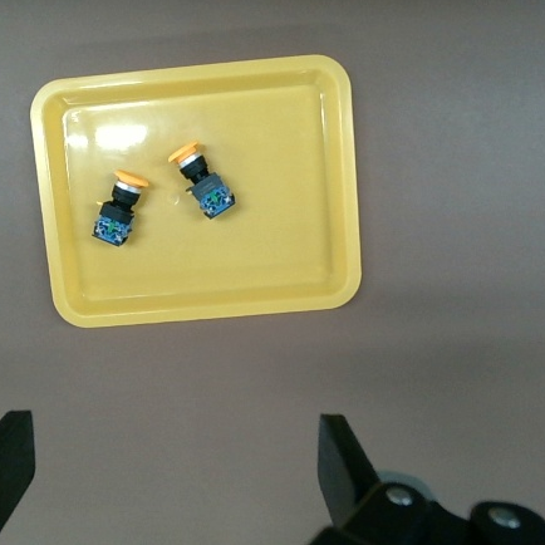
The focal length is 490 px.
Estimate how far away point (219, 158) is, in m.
0.536
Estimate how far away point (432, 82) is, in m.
0.520
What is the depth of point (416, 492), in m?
0.105
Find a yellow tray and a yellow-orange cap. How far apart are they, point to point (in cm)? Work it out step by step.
Yellow tray: pixel (269, 121), depth ≈ 53.0 cm
Yellow-orange cap: pixel (191, 148), depth ≈ 50.6 cm
Difference across the image ≈ 9.1 cm
Depth difference = 53.0 − 50.6 = 2.4 cm
Distance = √(difference across the image² + depth difference²) = √(9.1² + 2.4²) = 9.4 cm
